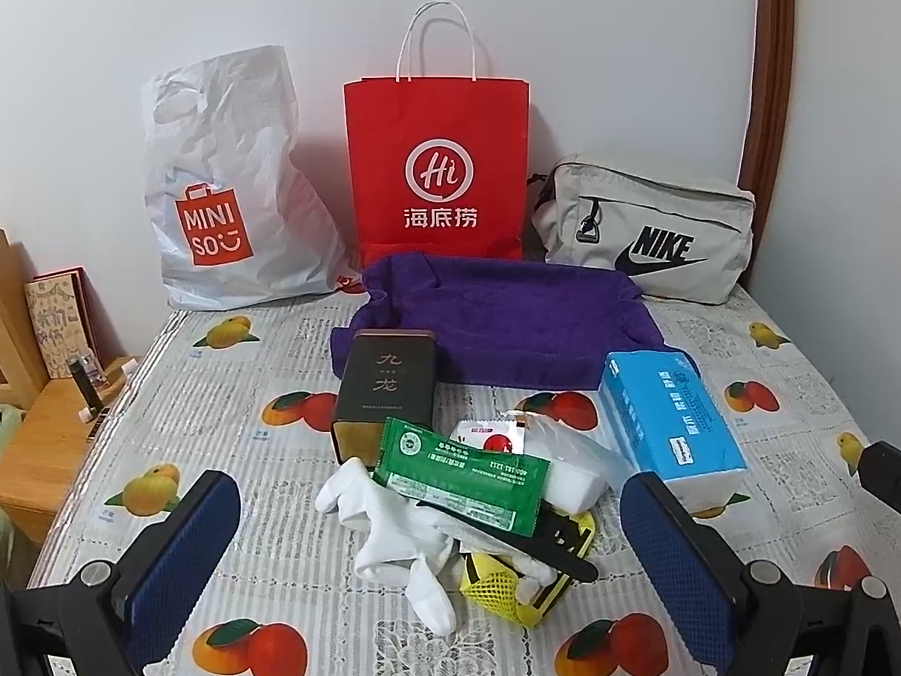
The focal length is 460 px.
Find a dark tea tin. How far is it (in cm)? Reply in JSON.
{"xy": [384, 390], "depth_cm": 36.6}
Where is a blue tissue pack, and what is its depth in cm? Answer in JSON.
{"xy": [670, 424], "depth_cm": 33.6}
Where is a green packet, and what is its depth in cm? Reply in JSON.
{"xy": [466, 483], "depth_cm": 30.7}
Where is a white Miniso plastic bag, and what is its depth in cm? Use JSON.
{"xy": [232, 186], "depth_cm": 45.3}
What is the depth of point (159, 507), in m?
0.328
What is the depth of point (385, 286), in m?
0.571
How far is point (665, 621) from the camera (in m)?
0.253
